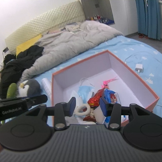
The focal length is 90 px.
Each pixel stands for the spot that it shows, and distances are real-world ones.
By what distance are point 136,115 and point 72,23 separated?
181.8 cm

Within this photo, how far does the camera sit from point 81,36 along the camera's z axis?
83.8 centimetres

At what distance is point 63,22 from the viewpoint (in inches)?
60.95

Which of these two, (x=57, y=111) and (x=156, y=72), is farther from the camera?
(x=156, y=72)

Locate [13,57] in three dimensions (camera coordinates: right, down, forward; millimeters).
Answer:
(-1423, -471, 1514)

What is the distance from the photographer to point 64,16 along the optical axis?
148.5 centimetres

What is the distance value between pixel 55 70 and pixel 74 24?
103.9cm

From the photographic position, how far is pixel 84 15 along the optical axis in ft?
5.17

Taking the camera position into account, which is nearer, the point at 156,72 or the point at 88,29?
the point at 156,72

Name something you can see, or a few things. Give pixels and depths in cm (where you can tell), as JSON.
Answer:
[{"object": "white fluffy ring", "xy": [83, 109]}, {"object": "blue wrapper", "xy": [109, 94], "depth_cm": 31.9}]

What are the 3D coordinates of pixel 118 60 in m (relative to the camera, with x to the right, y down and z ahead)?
(0.155, -0.084, 0.361)

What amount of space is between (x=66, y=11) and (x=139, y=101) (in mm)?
1908

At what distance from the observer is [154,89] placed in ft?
1.00

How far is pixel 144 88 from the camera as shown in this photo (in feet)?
0.78

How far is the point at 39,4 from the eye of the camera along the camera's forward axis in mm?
1242

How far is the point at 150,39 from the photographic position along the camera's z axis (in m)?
1.48

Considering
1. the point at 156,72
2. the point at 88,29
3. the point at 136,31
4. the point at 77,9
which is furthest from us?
the point at 136,31

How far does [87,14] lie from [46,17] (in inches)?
33.49
